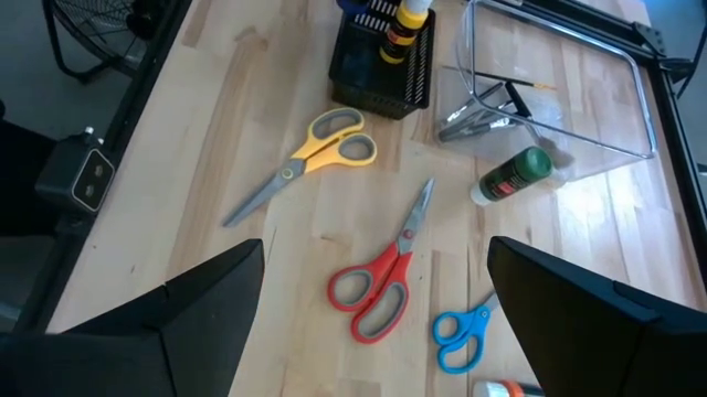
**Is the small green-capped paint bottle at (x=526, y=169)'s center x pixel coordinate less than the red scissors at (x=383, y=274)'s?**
no

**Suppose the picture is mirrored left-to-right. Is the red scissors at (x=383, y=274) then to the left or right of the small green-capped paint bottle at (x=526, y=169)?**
right

